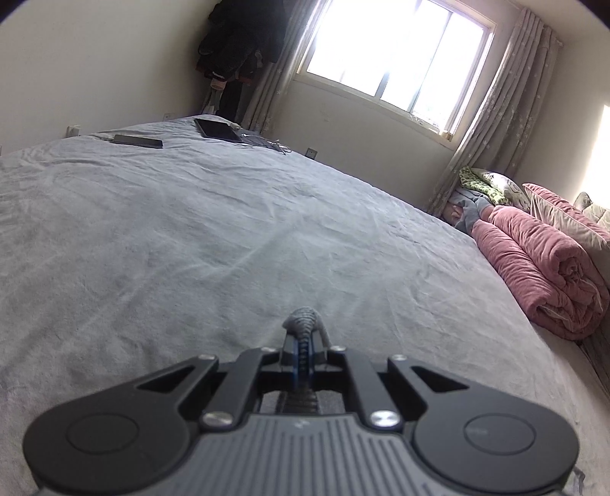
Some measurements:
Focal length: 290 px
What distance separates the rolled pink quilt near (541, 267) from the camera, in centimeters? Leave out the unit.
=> 71.4
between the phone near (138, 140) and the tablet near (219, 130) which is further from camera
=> tablet
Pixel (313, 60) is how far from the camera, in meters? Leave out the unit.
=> 1.931
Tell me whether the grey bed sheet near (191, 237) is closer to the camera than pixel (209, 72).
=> yes
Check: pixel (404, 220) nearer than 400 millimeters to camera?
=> no
